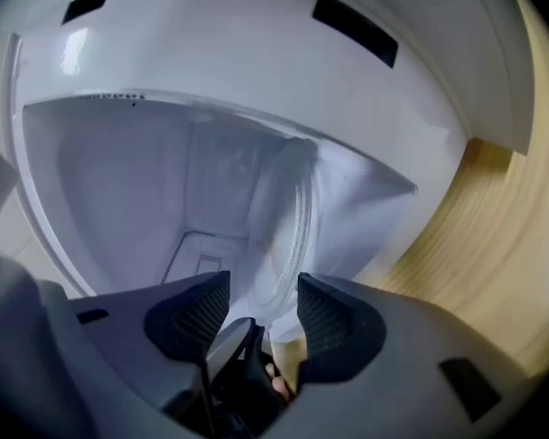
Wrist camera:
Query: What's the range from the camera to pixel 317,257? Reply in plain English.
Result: Relative to the camera, pixel 317,257 sits at a depth of 11.5 cm.
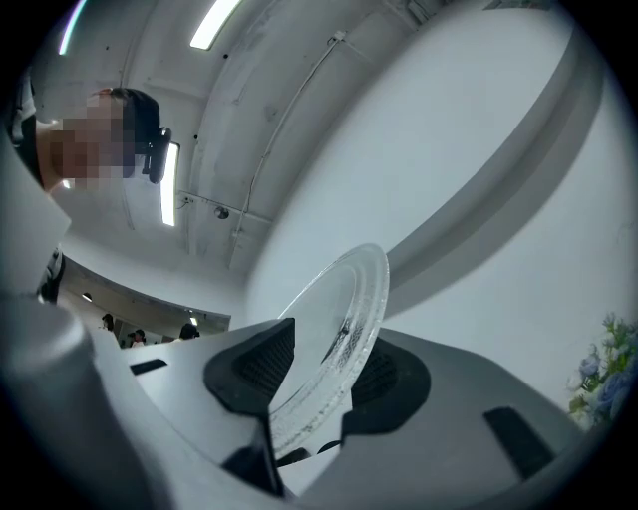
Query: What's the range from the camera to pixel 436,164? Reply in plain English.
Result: Relative to the camera, pixel 436,164 sits at a depth of 35.6 cm.
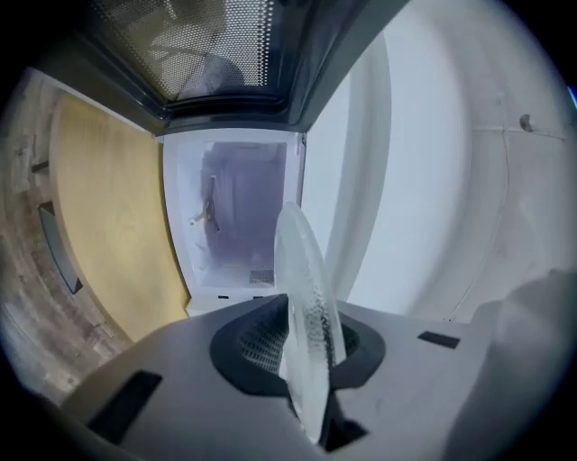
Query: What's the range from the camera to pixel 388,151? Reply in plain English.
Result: Relative to the camera, pixel 388,151 sits at a depth of 51.7 cm.
